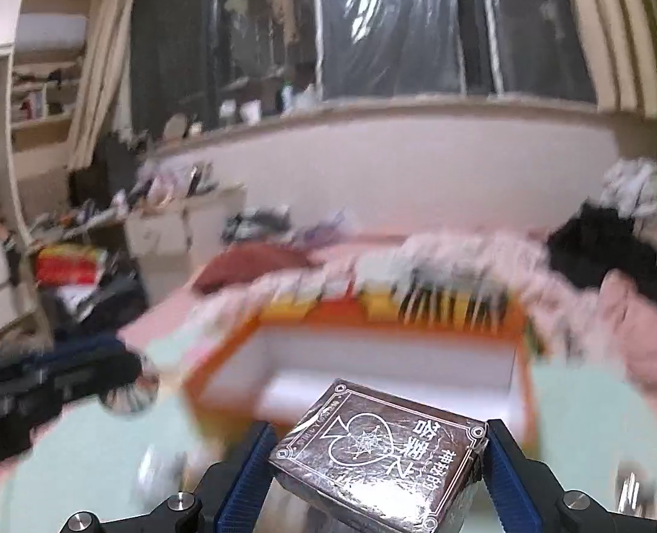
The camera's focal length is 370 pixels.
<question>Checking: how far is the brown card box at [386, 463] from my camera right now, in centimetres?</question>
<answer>8.3 centimetres</answer>
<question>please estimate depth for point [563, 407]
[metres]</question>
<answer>0.255 metres</answer>
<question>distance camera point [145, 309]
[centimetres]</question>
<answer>169.2 centimetres</answer>
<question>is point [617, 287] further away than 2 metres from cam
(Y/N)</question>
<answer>N</answer>
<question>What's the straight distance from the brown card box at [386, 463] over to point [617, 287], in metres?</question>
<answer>0.865 metres</answer>
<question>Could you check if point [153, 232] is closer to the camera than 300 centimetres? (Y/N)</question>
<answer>Y</answer>
